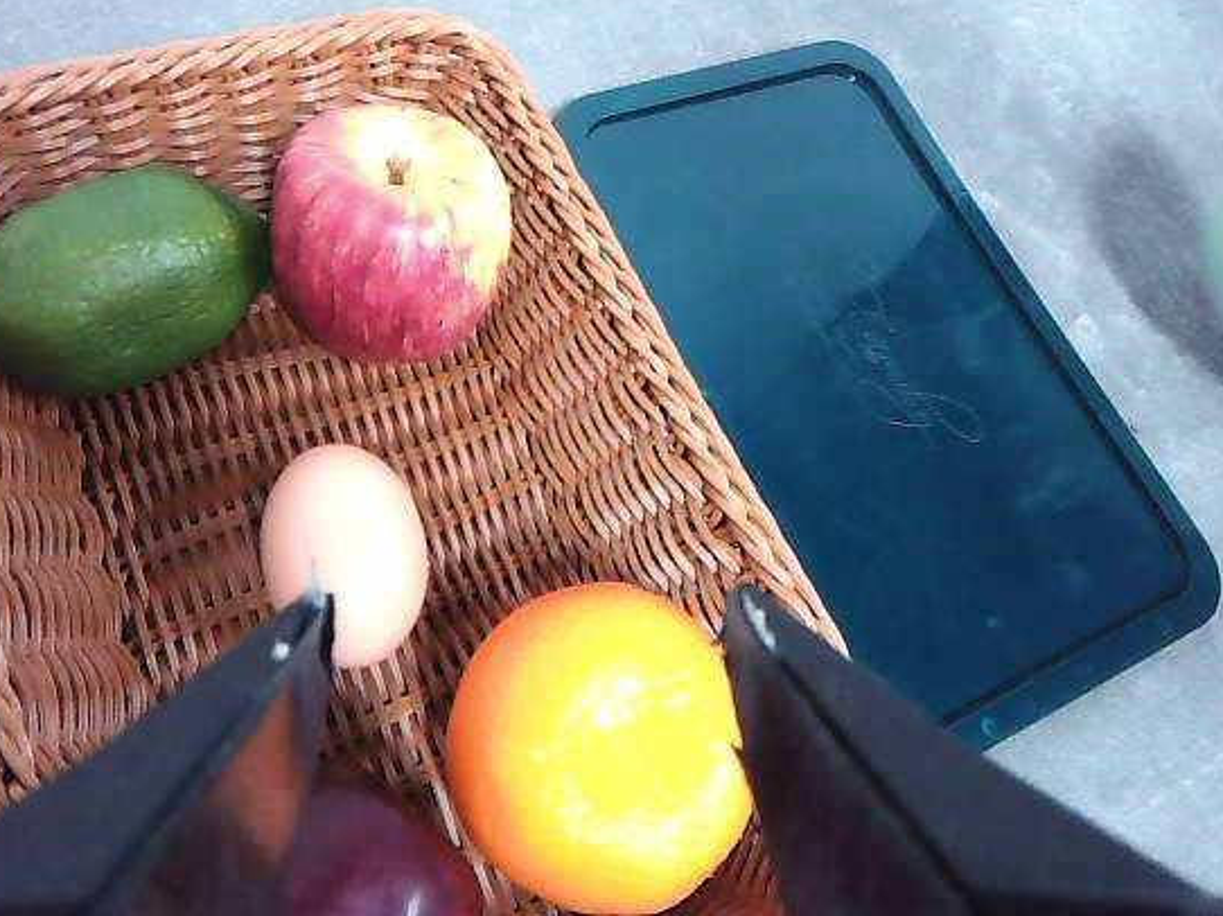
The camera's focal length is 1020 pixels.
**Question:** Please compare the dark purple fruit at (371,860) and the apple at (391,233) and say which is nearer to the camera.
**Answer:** the dark purple fruit

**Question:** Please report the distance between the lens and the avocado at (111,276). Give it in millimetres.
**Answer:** 271 millimetres

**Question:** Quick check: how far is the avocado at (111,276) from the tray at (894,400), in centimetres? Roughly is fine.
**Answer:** 27 centimetres

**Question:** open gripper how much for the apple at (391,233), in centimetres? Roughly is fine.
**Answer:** 7 centimetres

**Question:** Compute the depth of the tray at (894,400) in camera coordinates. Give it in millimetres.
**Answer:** 383 millimetres

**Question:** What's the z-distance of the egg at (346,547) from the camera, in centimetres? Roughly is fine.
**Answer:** 26 centimetres

